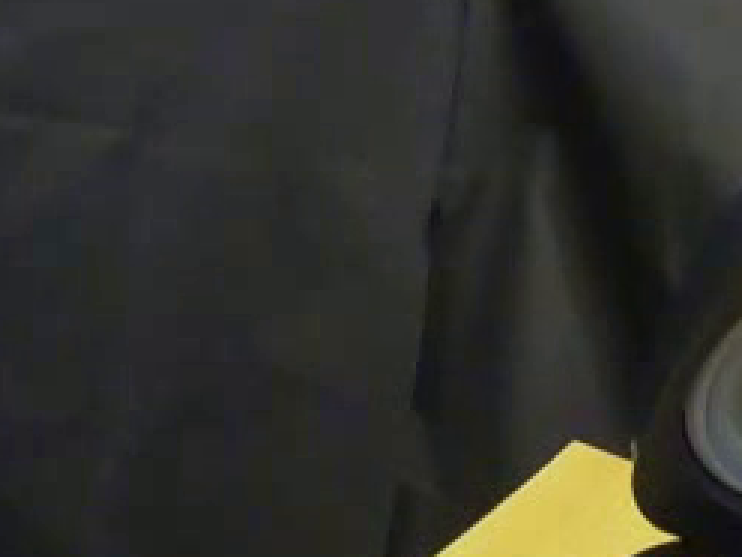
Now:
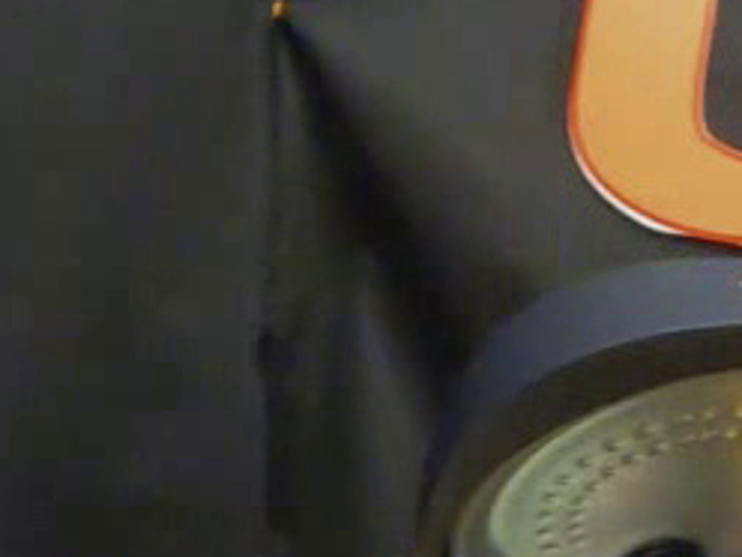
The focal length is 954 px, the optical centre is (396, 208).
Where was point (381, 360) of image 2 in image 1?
[551, 248]
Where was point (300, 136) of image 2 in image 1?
[492, 16]
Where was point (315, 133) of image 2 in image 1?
[507, 15]
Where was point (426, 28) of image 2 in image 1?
out of view
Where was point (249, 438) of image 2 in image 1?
[404, 319]
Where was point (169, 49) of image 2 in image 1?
out of view
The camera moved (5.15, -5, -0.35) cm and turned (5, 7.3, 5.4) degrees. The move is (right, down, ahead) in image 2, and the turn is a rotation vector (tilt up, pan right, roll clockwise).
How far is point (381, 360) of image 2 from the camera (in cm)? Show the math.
In image 1: (551, 248)
Lens distortion: too large to triangulate
Depth: about 86.6 cm
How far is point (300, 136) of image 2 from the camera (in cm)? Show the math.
In image 1: (492, 16)
Lens distortion: too large to triangulate
Depth: about 89.1 cm
